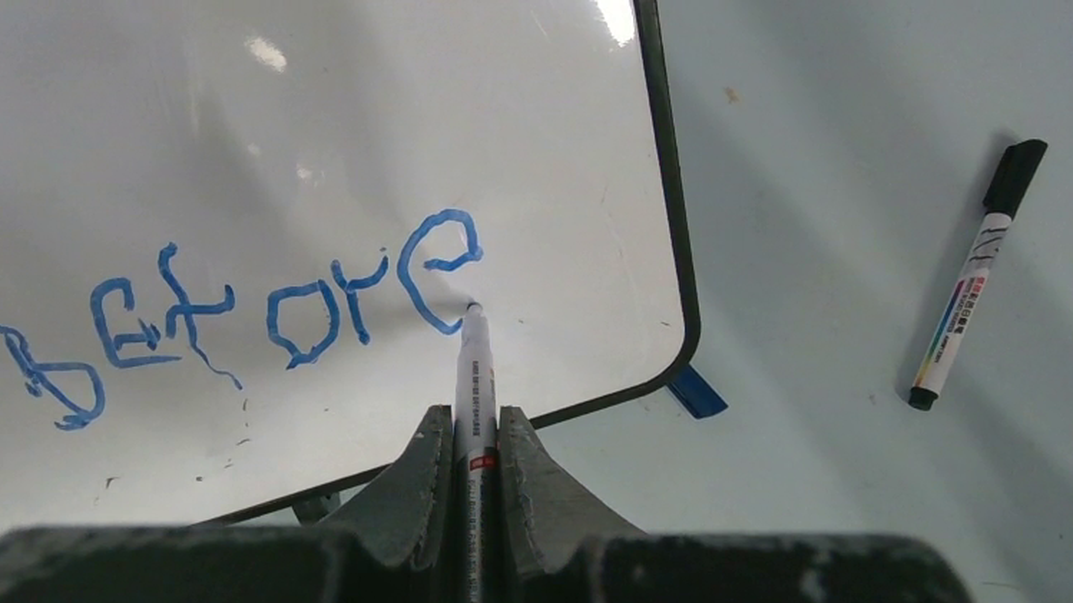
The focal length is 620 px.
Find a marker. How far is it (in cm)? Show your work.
Pixel: (1022, 156)
Opposite edges: (913, 405), (1029, 140)
Apparent size = sqrt((1029 - 913)**2 + (405 - 140)**2) = 289 px
Actual size ~ 13.9 cm
Distance from the camera = focal length * actual size / apparent size = 620 * 13.9 / 289 = 29.8 cm
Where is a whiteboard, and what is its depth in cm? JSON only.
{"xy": [217, 192], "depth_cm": 18.2}
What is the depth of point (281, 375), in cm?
22.5
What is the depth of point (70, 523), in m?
0.249
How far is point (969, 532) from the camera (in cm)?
27.1
